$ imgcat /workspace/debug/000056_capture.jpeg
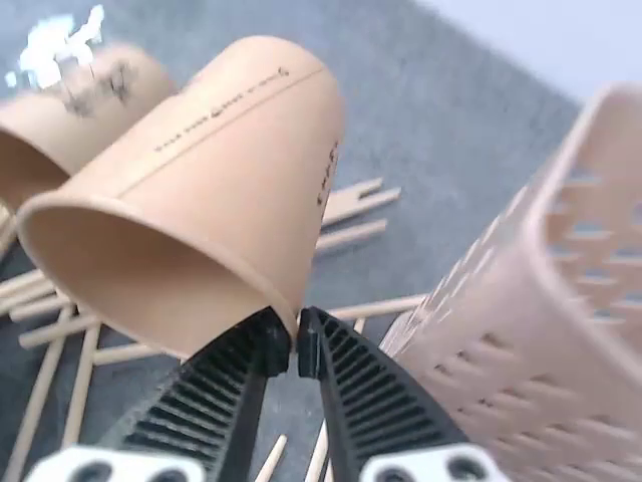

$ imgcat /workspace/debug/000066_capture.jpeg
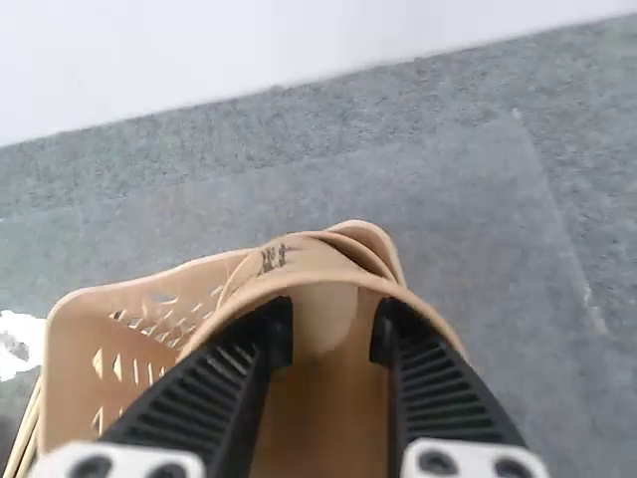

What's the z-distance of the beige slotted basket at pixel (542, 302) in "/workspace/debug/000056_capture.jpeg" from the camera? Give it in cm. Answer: 9.5 cm.
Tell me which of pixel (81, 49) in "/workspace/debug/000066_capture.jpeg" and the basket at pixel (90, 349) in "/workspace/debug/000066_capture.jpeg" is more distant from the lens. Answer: Pixel (81, 49) in "/workspace/debug/000066_capture.jpeg".
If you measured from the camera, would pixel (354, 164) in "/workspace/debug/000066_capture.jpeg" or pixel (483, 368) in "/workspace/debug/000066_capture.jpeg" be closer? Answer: Pixel (483, 368) in "/workspace/debug/000066_capture.jpeg".
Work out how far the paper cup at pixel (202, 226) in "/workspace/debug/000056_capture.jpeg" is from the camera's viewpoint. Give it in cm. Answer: 9.8 cm.
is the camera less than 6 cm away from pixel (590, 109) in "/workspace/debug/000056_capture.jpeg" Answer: No.
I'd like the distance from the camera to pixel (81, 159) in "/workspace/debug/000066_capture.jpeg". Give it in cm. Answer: 43.2 cm.
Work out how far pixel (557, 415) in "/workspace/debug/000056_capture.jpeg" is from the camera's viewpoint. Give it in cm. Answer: 12.2 cm.
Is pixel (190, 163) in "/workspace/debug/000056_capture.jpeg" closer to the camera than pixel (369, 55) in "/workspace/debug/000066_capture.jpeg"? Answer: Yes.
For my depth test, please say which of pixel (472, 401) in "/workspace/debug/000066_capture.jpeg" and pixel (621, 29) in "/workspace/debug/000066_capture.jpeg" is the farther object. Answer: Pixel (621, 29) in "/workspace/debug/000066_capture.jpeg".
